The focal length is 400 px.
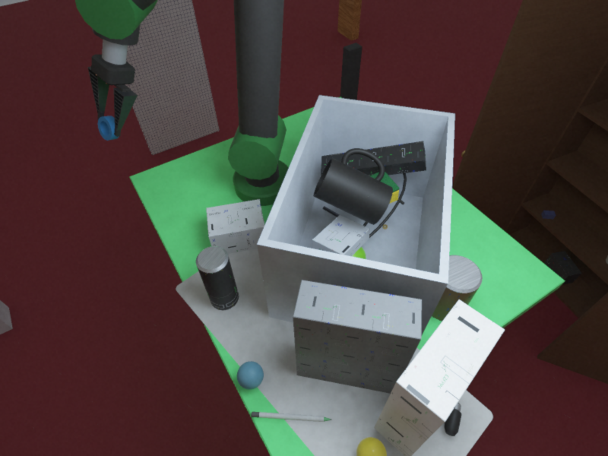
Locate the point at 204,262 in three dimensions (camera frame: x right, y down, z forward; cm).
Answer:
(-16.1, 5.6, 65.0)

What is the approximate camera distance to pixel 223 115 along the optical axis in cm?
256.9

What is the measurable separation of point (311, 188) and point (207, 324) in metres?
0.343

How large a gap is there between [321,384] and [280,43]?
0.566 meters

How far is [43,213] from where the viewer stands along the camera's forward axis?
204.9 centimetres

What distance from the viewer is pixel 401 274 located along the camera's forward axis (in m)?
0.532

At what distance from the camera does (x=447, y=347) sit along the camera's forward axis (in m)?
0.478

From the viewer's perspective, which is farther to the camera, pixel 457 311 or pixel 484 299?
pixel 484 299

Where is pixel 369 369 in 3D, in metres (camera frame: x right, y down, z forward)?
(0.096, 0.206, 0.587)

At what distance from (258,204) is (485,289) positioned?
0.469m

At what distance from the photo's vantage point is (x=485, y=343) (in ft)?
1.579

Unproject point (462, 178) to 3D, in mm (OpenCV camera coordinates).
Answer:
(567, -178, 1442)

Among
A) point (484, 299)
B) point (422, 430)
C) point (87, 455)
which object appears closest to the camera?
point (422, 430)

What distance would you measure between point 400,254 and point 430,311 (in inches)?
9.53

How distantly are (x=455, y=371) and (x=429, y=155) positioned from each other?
0.486 metres

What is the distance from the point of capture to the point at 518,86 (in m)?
1.188

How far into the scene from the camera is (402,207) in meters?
0.896

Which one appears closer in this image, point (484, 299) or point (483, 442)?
point (484, 299)

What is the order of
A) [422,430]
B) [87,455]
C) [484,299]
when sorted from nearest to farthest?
[422,430], [484,299], [87,455]

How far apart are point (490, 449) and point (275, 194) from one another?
116.5 centimetres

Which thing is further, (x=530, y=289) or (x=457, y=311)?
(x=530, y=289)

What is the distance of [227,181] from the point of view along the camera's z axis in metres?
0.961

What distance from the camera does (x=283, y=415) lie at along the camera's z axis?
2.035 ft
